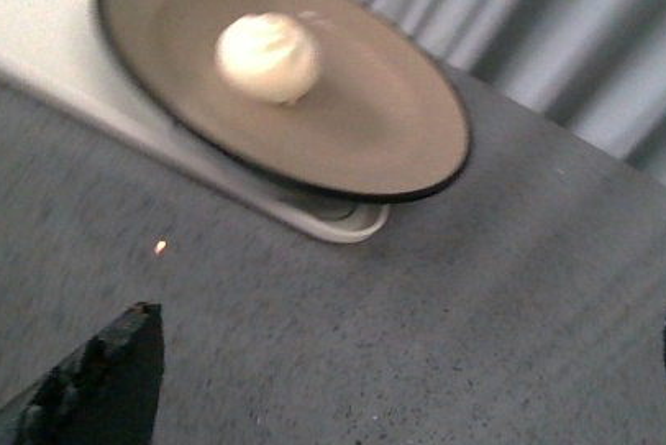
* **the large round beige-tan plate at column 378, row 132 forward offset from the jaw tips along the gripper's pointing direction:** 295 mm
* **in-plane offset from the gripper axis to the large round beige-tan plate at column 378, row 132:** right: 10 mm, down: 112 mm
